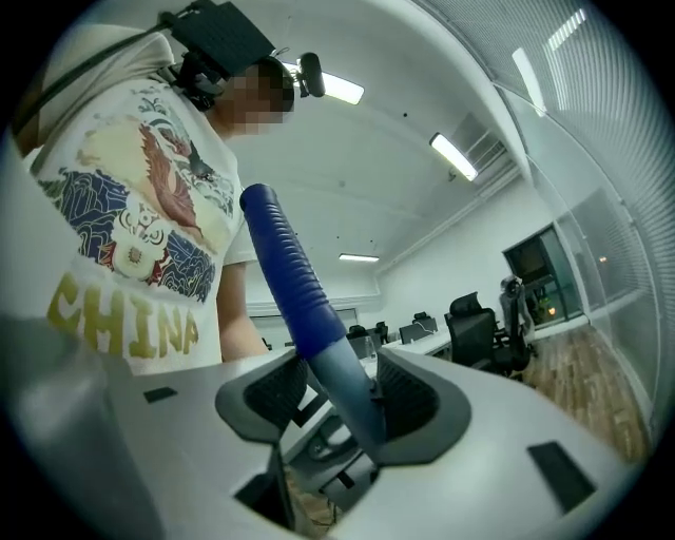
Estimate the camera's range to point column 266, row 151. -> 6.8 ft
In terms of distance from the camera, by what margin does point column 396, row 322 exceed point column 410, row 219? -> 3.8 ft
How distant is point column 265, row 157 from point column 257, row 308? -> 13.0 ft
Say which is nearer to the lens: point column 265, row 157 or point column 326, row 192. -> point column 265, row 157
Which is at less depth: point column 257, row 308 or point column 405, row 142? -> point column 405, row 142
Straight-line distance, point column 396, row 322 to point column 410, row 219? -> 11.6 ft
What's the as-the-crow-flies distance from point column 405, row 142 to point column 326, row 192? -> 5.9 ft
